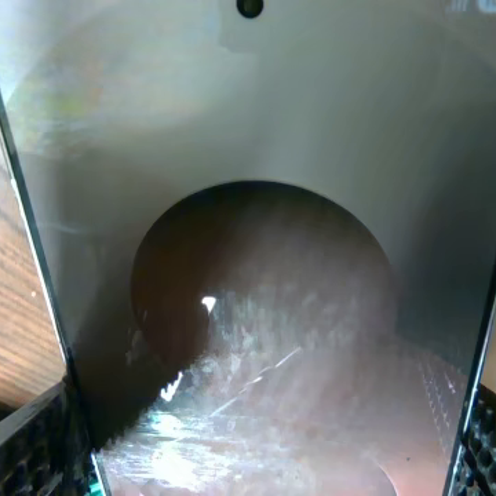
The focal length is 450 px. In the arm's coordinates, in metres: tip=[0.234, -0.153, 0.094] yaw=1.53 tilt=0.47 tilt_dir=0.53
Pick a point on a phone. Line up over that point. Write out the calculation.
Phone: pixel (272, 149)
Going straight down, the gripper lands at: (278, 407)
Gap right in the picture: about 0.003 m
Gap up in the picture: about 0.052 m
Picture right, in the arm's axes = (cos(yaw), sin(yaw)) = (cos(1.53), sin(1.53)) = (0.041, 0.999)
Picture up, in the arm's axes = (-sin(yaw), cos(yaw)) = (-0.999, 0.041)
Move = gap right * picture right + gap up * picture up = 0.003 * (0.041, 0.999) + 0.052 * (-0.999, 0.041) = (-0.052, 0.005) m
Goal = tip + move = (0.234, -0.153) + (-0.052, 0.005) = (0.182, -0.148) m
Length of the move = sqrt((-0.052)^2 + 0.005^2) = 0.052 m
Lined up to begin with (within 0.02 m)? 0.052 >= 0.02, so no
